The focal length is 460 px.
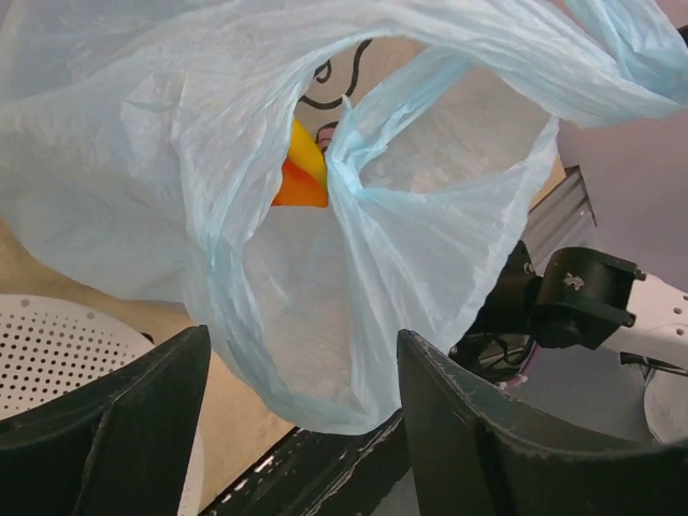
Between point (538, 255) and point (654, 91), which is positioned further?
point (538, 255)

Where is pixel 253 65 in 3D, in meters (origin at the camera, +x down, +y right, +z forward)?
(-0.061, -0.029, 0.145)

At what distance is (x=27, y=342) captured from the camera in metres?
0.216

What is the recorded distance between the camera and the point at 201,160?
0.459 feet

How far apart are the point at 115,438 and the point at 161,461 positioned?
27 mm

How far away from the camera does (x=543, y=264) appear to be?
2.025 ft

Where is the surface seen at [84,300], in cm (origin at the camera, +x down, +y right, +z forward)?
(2.7, -16.8, 29.0)

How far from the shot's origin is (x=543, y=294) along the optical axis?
42.7cm

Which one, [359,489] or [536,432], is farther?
[359,489]

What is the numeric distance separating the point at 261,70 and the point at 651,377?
2.912 ft

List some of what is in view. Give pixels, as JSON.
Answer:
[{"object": "yellow-orange fruit", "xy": [303, 177]}, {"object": "bag", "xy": [400, 247]}]

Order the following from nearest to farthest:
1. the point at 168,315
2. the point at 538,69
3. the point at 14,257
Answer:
the point at 538,69 < the point at 14,257 < the point at 168,315

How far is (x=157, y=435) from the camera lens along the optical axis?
9.9 cm

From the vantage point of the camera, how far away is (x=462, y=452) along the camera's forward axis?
0.266 feet

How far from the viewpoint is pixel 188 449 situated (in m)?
0.122

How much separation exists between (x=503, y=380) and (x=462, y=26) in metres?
0.464

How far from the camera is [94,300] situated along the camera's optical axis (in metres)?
0.293

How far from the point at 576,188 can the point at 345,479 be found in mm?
533
